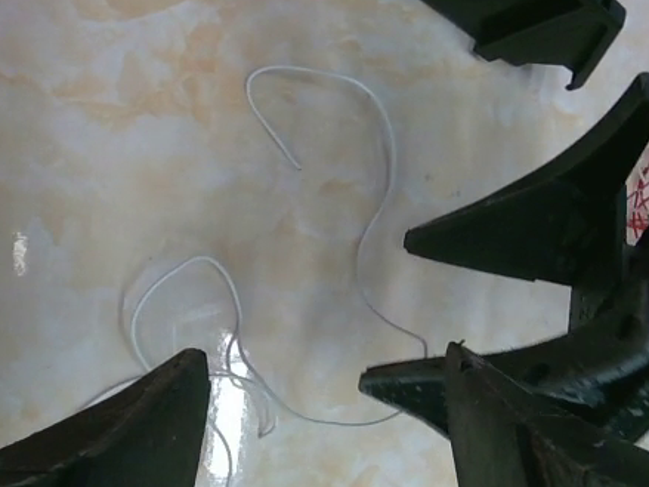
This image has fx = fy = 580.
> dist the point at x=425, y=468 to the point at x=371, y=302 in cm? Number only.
10.2
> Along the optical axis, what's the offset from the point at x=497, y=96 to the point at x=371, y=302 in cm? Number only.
-4.9
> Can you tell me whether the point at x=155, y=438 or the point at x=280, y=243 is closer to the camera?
point at x=155, y=438
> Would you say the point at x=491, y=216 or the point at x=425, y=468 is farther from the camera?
point at x=425, y=468
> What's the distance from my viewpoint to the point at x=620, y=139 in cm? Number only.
21.1
